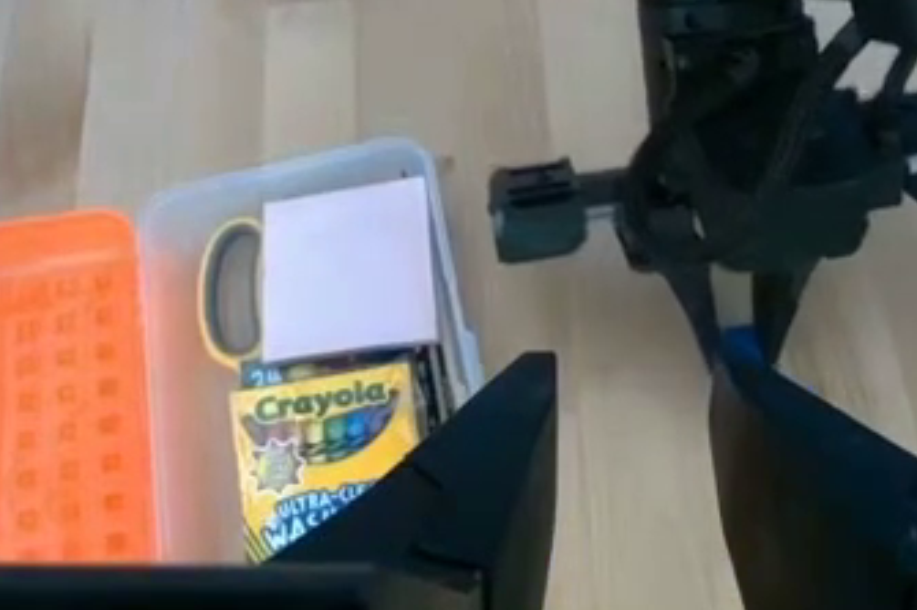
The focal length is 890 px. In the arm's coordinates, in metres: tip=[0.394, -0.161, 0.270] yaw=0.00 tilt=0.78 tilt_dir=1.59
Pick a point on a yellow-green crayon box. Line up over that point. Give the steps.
Yellow-green crayon box: pixel (329, 447)
Going straight down, the gripper lands at: (599, 585)
Offset right in the image ≈ -0.103 m
Offset up in the image ≈ 0.047 m
Image right, in the arm's axes = (cos(yaw), sin(yaw)) = (cos(0.00), sin(0.00)) = (1.000, 0.000)
Image up, in the arm's axes = (-sin(yaw), cos(yaw)) = (0.000, 1.000)
Move = offset right · image right + offset up · image up = -0.103 · (1.000, 0.000) + 0.047 · (0.000, 1.000) = (-0.103, 0.047) m
Goal = tip + move = (0.394, -0.161) + (-0.103, 0.047) = (0.291, -0.114) m
Distance to move = √((-0.103)² + 0.047²) = 0.113 m
Already lined up (within 0.02 m)? 0.113 ≥ 0.02, so no
